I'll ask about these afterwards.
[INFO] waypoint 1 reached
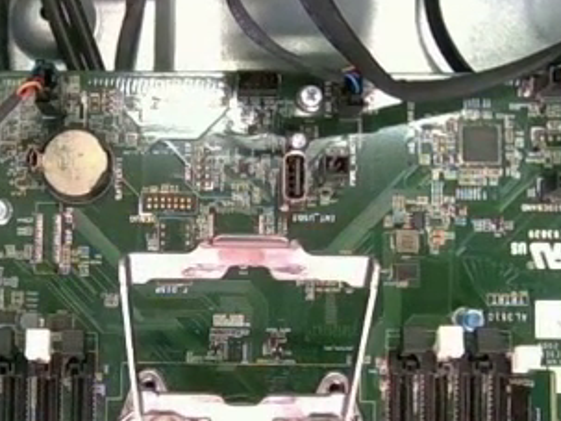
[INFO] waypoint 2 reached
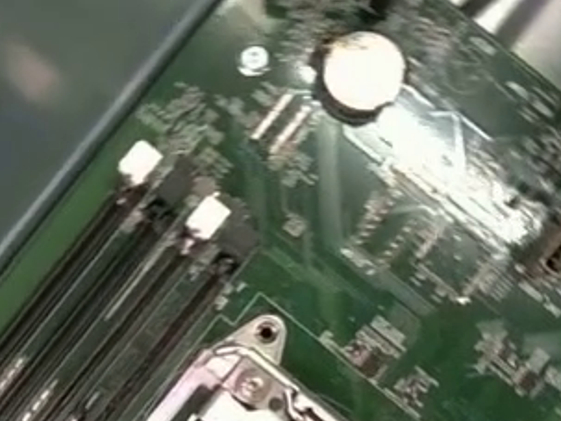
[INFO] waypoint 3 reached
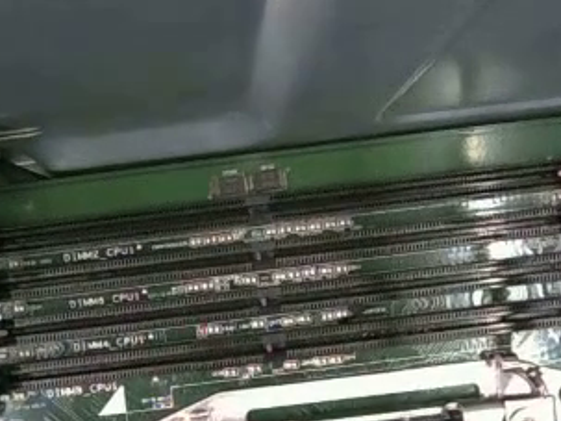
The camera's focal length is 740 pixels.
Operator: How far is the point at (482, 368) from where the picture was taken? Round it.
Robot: 7 inches
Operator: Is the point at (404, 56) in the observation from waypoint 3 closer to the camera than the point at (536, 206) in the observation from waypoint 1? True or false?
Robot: true
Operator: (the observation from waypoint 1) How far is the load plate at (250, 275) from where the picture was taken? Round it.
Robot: 8 inches
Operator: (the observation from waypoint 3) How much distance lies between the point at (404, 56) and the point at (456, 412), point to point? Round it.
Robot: 3 inches
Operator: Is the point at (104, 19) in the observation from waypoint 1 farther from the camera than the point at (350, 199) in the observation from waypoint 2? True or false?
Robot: true
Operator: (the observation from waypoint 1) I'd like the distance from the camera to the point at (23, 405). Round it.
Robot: 8 inches
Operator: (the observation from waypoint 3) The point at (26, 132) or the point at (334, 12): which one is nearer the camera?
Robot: the point at (334, 12)
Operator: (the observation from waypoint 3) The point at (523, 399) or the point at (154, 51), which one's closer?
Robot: the point at (154, 51)
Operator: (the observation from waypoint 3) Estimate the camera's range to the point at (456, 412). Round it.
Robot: 6 inches
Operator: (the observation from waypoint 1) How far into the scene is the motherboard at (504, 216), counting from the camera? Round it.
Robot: 9 inches
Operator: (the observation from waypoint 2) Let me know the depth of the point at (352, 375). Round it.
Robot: 7 inches
